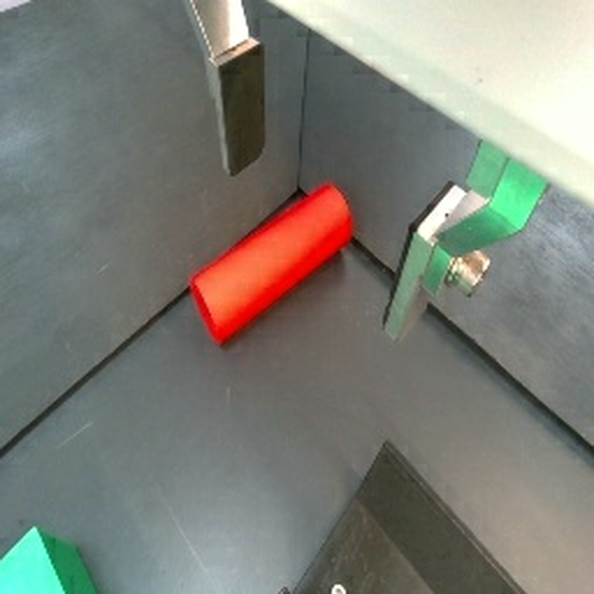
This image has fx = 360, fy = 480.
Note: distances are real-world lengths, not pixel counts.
distance between the spot at 121,80 and the spot at 158,258 ... 118 millimeters
range to the spot at 98,66 ... 300 millimeters
the red cylinder z-depth ... 319 millimeters
